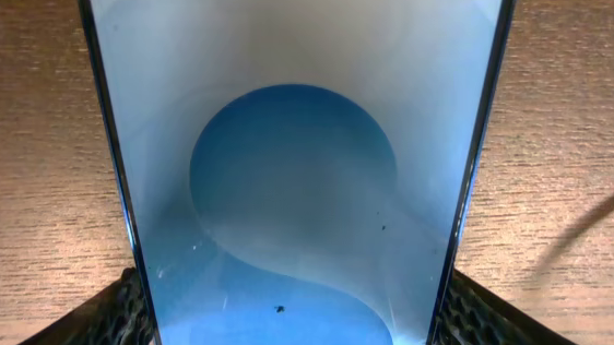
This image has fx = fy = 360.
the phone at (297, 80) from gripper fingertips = 2.2 inches
